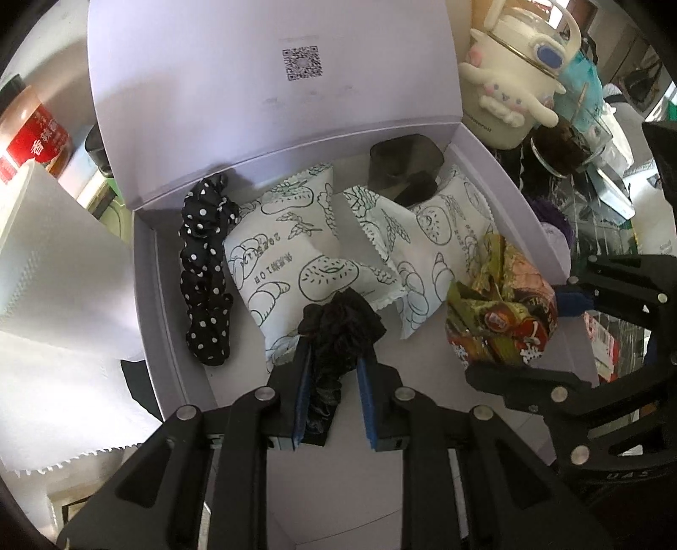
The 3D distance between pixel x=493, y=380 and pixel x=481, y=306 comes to 36 mm.
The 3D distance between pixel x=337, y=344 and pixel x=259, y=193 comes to 94 mm.
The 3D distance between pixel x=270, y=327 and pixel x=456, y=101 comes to 187 mm.
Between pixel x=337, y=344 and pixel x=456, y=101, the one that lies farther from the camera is pixel x=456, y=101.
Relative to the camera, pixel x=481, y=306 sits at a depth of 90 mm.
